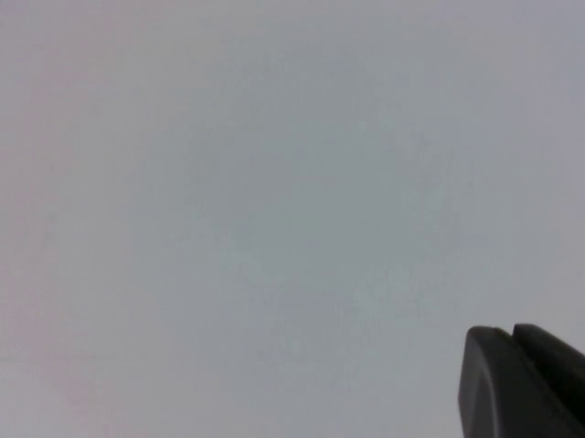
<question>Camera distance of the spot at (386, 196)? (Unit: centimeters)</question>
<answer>Estimated at 40.0cm.</answer>
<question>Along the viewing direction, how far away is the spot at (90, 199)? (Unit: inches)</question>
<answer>Somewhere near 15.7in.</answer>
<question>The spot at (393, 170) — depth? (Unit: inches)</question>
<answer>The camera is 15.8in from the spot at (393, 170).</answer>
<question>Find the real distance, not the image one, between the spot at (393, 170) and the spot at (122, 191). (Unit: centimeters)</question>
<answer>That's roughly 19.7cm.</answer>
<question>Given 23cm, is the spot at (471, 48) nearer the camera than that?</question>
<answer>No.</answer>
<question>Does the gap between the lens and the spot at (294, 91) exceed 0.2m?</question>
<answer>Yes.</answer>
